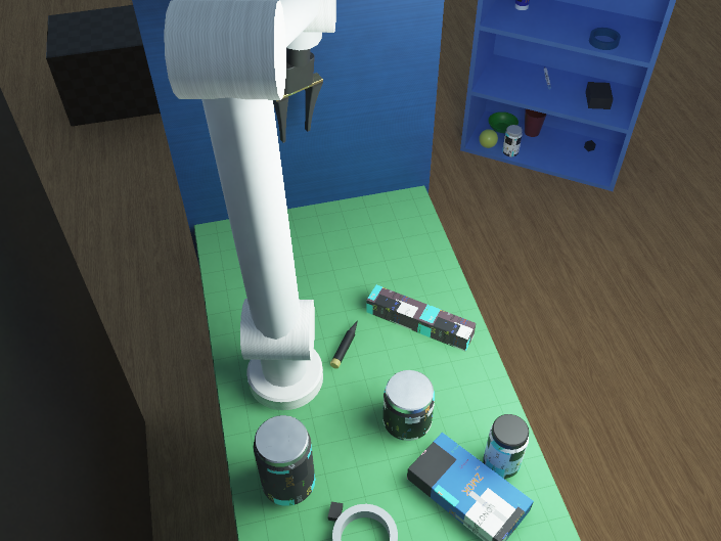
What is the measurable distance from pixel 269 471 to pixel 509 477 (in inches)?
15.56

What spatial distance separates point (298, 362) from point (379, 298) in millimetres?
236

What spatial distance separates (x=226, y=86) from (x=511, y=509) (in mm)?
772

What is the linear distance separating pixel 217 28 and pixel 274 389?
2.337ft

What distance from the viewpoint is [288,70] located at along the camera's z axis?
1.294 meters

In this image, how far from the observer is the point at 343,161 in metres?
1.602

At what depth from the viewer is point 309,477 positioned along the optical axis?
3.877ft

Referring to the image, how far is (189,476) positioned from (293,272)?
1.150 m

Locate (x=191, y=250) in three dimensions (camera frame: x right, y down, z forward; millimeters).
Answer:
(-578, -70, 2611)

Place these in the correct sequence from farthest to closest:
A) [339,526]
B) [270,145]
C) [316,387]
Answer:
1. [316,387]
2. [339,526]
3. [270,145]

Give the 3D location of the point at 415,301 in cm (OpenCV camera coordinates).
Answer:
(10.5, 5.8, 144.0)

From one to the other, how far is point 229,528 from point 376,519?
2.929 feet

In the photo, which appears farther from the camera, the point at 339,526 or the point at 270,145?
the point at 339,526

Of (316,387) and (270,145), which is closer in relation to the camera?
(270,145)

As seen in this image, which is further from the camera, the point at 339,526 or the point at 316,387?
the point at 316,387

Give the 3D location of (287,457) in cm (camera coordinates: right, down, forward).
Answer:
(-10.6, 27.4, 111.1)

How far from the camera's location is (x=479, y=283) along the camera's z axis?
2.502m

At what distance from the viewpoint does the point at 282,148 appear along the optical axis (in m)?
1.540

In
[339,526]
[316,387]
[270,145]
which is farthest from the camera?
[316,387]

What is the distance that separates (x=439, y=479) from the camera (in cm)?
120.5

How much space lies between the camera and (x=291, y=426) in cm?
114.5

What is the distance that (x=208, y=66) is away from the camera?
77.5cm

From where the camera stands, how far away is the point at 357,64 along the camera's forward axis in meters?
1.436
